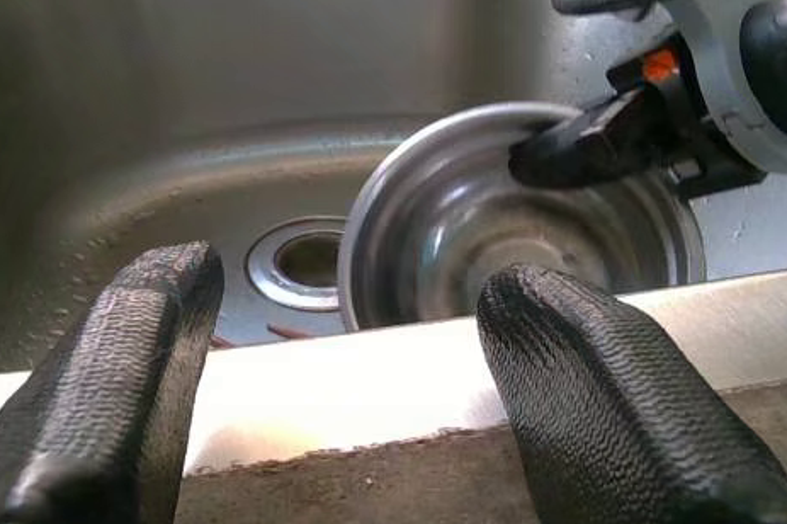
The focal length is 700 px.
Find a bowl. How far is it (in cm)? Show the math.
Pixel: (442, 216)
Opposite edges: (346, 230), (667, 183)
Size in pixels = sqrt((667 - 346)^2 + (230 - 183)^2) = 324 px
Actual size: about 11.8 cm
Distance from the camera = focal length * actual size / size in pixels = 700 * 11.8 / 324 = 25.5 cm
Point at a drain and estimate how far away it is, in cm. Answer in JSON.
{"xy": [294, 259], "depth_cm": 49.8}
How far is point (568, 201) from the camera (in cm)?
27.1
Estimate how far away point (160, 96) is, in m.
0.540
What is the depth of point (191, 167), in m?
0.563
